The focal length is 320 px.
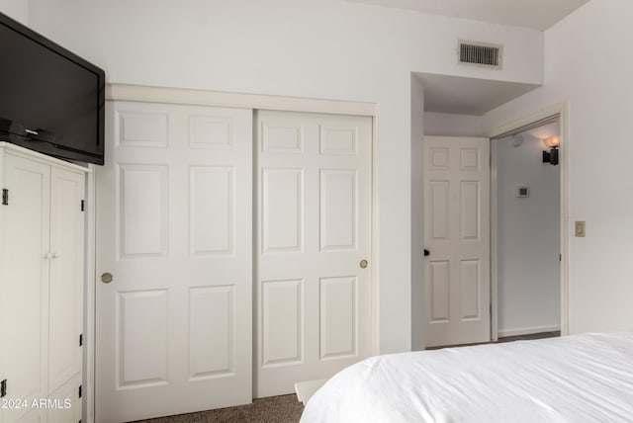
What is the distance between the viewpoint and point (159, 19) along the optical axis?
1997 millimetres

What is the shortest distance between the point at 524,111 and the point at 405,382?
8.99 feet

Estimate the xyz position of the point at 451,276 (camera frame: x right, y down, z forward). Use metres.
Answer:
(1.31, 0.63, 3.15)

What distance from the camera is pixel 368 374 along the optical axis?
107 centimetres

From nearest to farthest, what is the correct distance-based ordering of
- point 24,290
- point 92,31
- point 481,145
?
point 24,290, point 92,31, point 481,145

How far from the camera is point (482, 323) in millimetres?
3201

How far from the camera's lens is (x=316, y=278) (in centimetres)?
232

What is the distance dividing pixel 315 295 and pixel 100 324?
1.34 m

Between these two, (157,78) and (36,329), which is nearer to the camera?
(36,329)

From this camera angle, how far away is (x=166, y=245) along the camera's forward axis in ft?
6.77

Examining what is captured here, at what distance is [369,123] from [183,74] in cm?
129

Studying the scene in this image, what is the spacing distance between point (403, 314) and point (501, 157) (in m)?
2.14

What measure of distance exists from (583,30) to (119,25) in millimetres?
3078

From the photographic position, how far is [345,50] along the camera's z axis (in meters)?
2.26

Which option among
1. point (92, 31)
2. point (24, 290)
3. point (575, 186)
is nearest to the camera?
point (24, 290)

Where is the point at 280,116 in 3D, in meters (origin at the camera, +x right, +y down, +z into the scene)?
(-0.25, -0.67, 2.27)

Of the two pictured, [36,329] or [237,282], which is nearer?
[36,329]

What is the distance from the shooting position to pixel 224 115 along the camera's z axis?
2.15 m

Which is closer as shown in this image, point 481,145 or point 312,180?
point 312,180

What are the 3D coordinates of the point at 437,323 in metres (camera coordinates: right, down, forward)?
(1.16, 1.07, 3.11)

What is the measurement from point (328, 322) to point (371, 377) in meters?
1.32

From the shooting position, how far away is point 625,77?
6.57 feet

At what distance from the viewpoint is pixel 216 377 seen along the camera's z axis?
2117 millimetres
